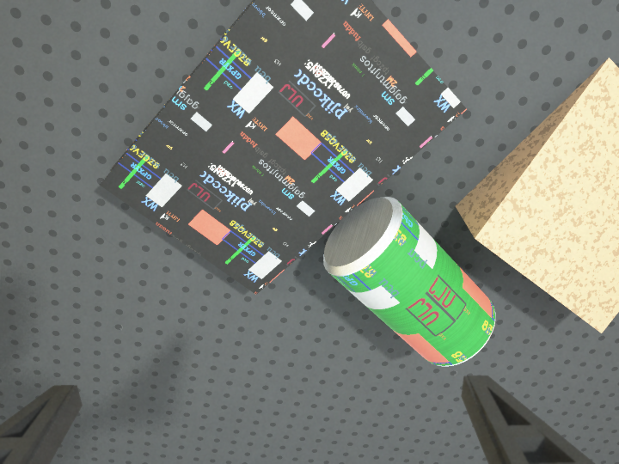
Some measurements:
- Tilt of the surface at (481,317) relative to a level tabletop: 49 deg
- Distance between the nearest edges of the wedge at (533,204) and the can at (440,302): 0.022 m
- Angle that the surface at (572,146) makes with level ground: 18 deg
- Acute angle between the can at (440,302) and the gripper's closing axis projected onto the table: 49 deg
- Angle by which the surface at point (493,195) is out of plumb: 0 deg
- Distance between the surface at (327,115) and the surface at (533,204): 0.149 m
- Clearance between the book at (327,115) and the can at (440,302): 0.007 m
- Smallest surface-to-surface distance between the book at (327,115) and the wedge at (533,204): 0.058 m
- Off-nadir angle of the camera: 32 deg
